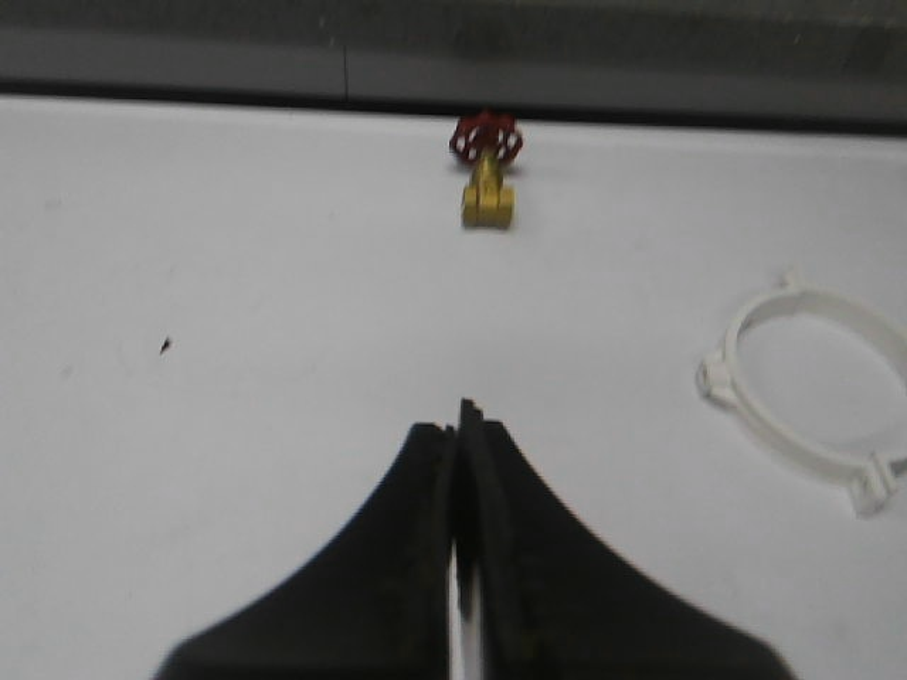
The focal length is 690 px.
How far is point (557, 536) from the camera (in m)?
0.082
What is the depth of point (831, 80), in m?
0.536
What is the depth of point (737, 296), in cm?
45.4
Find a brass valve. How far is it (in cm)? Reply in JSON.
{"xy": [486, 140], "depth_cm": 49.3}
